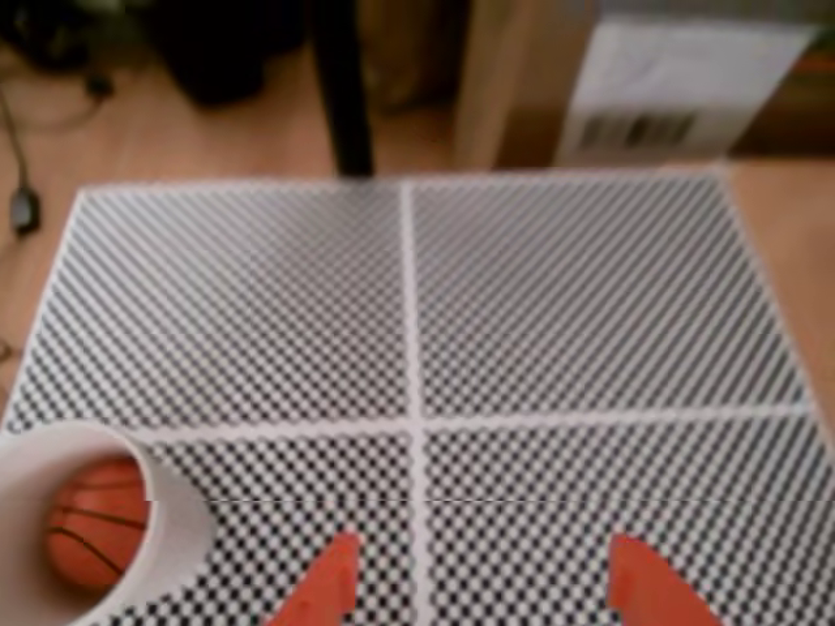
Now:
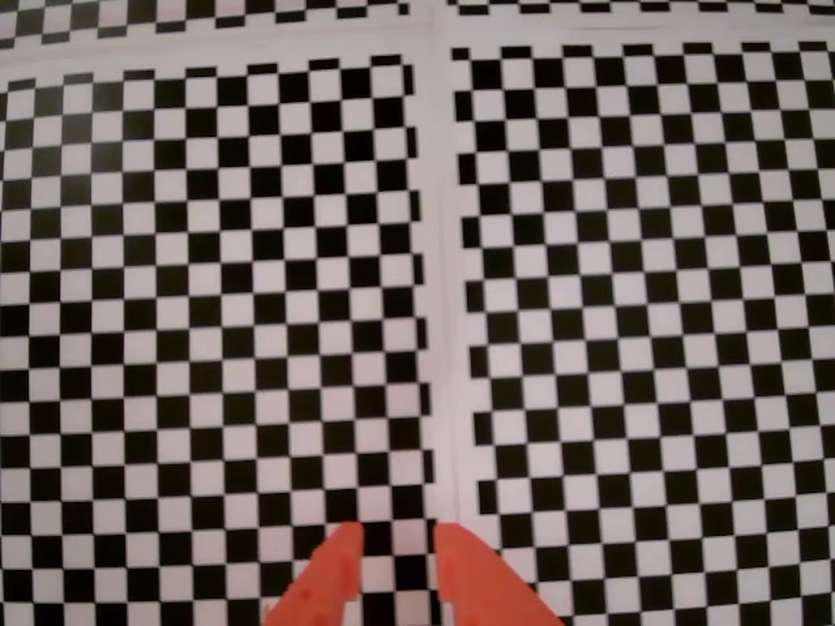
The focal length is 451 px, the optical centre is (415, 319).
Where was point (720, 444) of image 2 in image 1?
[506, 556]
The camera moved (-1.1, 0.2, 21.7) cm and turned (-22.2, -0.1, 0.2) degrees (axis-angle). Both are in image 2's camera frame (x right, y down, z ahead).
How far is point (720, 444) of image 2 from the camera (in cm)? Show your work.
Match in image 1: (506, 556)
Lens distortion: small
Corrected for the turn = (506, 556) rotated by (22.2, 0.1, -0.2) degrees = (497, 362)
Shift in x = 497 - 720 = -223 px
Pixels from centre = 497 - 415 = 82 px
Depth = (focal length × move right - pixels from centre × move ahead) / shift = (451 × (-1.1) - 82 × 21.7) / (-223) = (-496.1 - 1779.4) / (-223) = -2275.5 / (-223) = 10.2 cm
